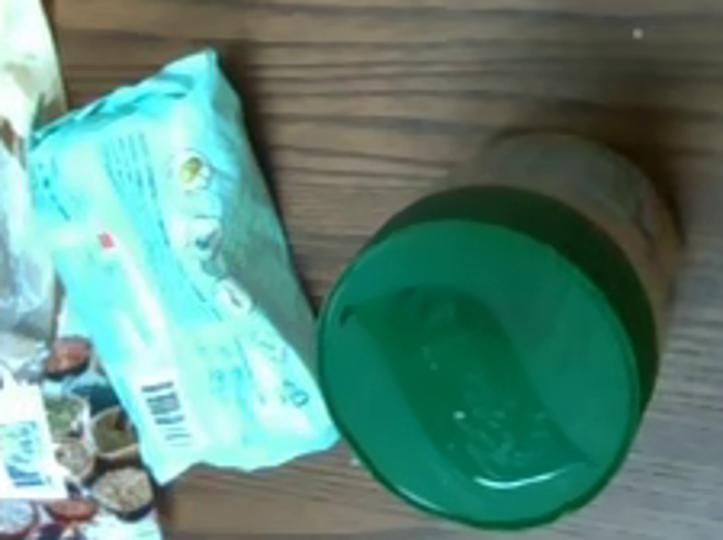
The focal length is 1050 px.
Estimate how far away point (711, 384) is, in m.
0.269
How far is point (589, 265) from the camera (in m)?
0.194
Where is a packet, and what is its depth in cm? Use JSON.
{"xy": [155, 204], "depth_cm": 28.3}
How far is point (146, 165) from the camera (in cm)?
28.2
